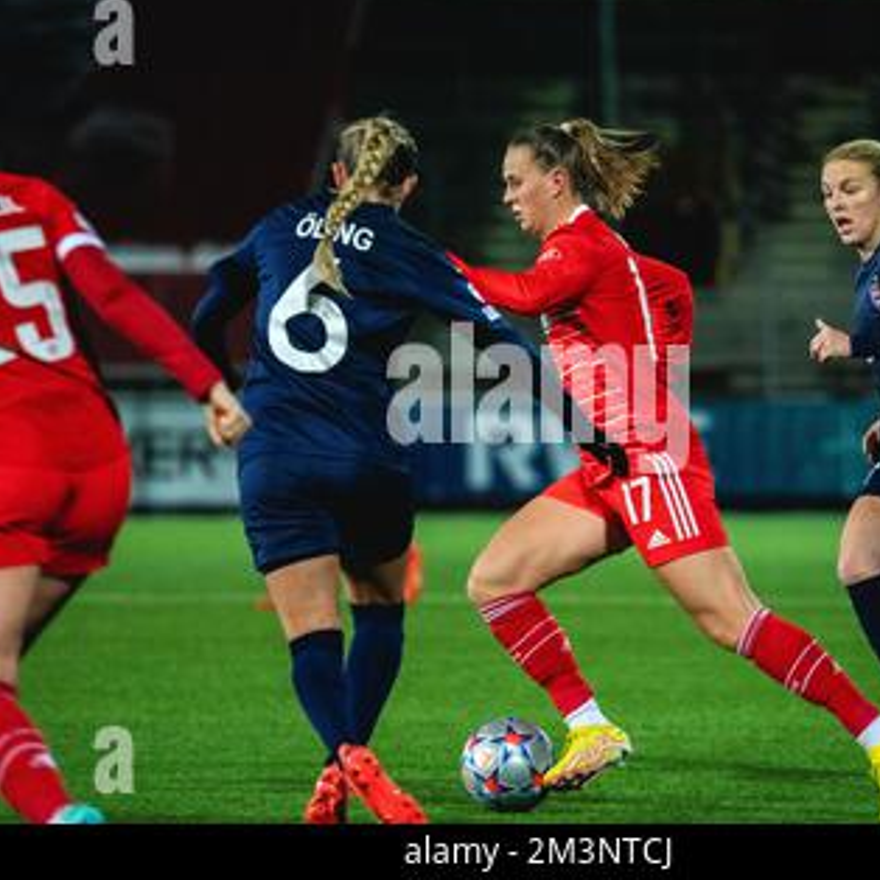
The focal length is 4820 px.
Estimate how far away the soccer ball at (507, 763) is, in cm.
1545.3
